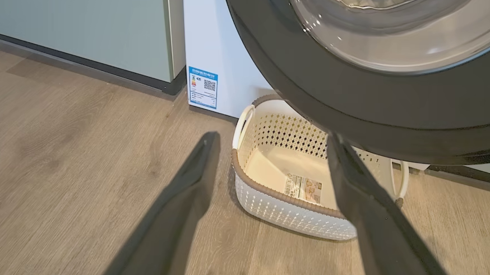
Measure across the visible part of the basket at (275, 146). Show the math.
True size ≈ 26.1 cm
Edges: (261, 98), (302, 233)
Size in pixels = √((302 − 261)² + (233 − 98)²) = 141 px
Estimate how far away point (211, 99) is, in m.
0.647
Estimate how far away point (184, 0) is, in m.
0.485
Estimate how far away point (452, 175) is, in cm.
68.0
